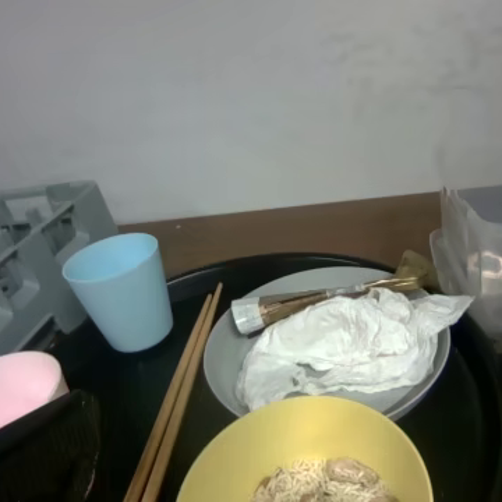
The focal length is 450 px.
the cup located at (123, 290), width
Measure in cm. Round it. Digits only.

7

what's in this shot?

Used tableware on a dark round tray against a pale wall, including cups, chopsticks, a yellow bowl with leftover food, and a grey dish holding a crumpled tissue and wrapper.

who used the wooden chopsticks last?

Can't tell from the photo who used them.

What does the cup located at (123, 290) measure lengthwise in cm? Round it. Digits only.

10

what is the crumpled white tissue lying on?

the grey dish

